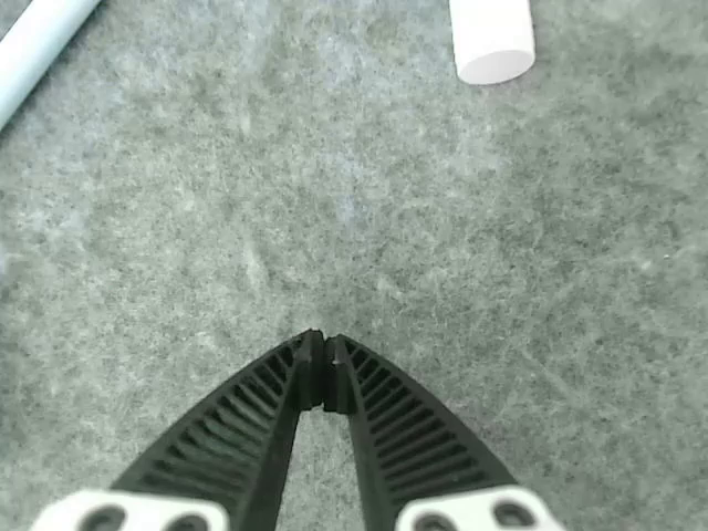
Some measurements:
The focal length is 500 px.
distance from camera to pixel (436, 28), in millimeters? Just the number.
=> 138
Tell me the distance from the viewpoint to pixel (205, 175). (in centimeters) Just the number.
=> 14.1
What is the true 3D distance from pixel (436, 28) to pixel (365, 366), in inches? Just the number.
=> 3.7
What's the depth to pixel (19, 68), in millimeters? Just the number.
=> 143
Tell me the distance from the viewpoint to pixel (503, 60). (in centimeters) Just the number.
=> 12.4
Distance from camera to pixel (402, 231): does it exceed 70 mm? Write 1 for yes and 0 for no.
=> 1
